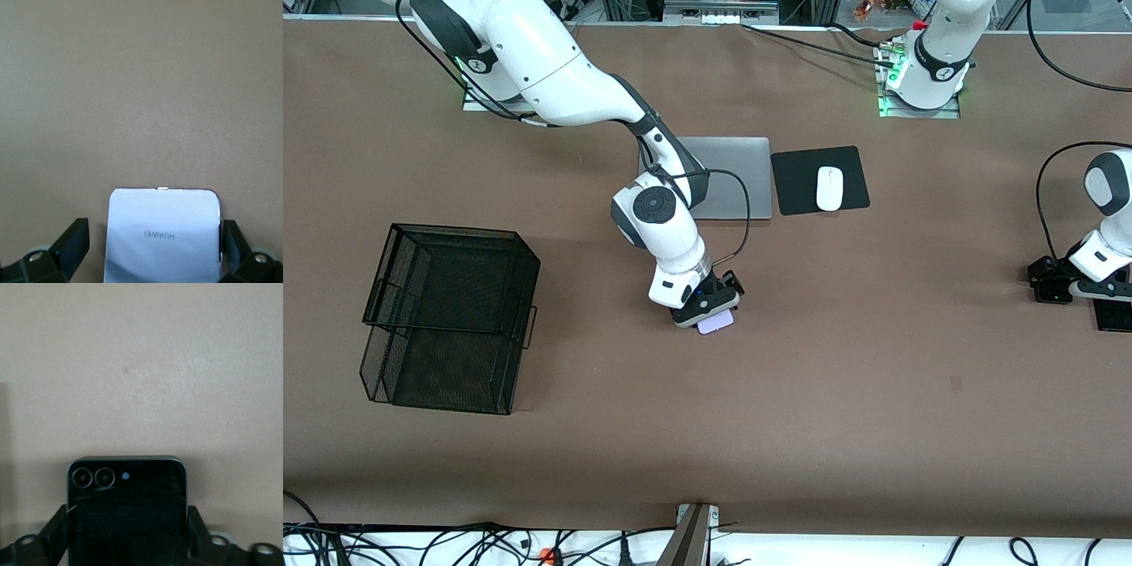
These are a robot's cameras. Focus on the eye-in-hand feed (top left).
The camera sees the lilac phone at (163, 236) at a depth of 0.15 meters.
